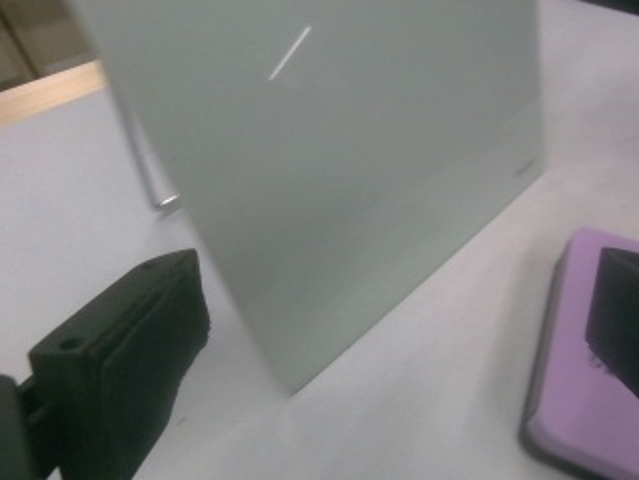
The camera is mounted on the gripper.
Operator: Of the spot at pixel column 214, row 253 and the spot at pixel column 612, row 19, which one is farther from the camera?
A) the spot at pixel column 612, row 19 B) the spot at pixel column 214, row 253
Robot: A)
Operator: Of the spot at pixel column 394, row 181 and the spot at pixel column 290, row 113, which one is farther from the camera?
A) the spot at pixel column 290, row 113 B) the spot at pixel column 394, row 181
Robot: B)
Operator: Of the spot at pixel column 326, row 313 and the spot at pixel column 156, row 145, which one is farther from the camera?
A) the spot at pixel column 326, row 313 B) the spot at pixel column 156, row 145
Robot: A)
Operator: I need to know if the spot at pixel column 264, row 441 is closer than 10 cm to the camera.
A) Yes B) No
Robot: B)
Operator: How far is it from the spot at pixel column 394, row 181 over to the spot at pixel column 612, row 19?
A) 77.8 cm B) 145.8 cm C) 41.6 cm
Robot: C)
